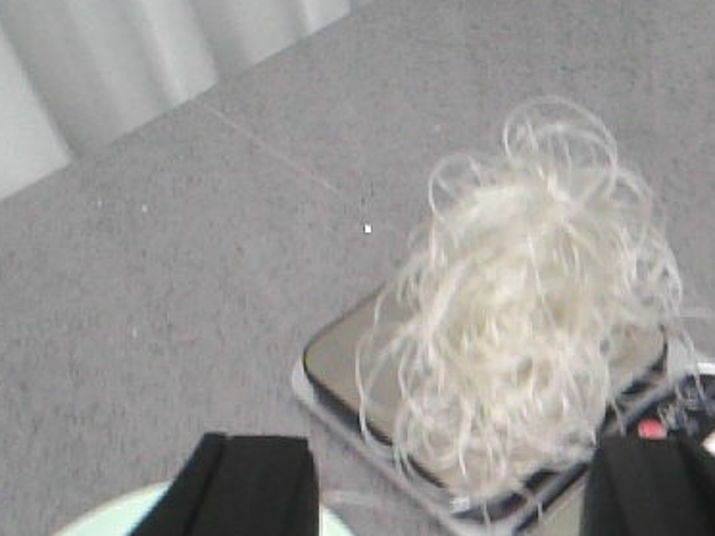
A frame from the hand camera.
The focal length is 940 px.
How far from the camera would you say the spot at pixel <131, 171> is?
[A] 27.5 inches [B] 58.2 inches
[A]
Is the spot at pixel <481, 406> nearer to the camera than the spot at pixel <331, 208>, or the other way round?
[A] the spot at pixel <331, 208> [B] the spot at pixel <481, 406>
[B]
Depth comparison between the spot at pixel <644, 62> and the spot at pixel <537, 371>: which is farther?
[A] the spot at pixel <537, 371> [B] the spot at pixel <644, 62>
[B]
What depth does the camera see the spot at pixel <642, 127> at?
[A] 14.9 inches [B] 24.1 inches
[B]
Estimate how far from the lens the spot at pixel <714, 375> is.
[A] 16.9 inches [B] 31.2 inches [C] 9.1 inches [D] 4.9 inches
[A]
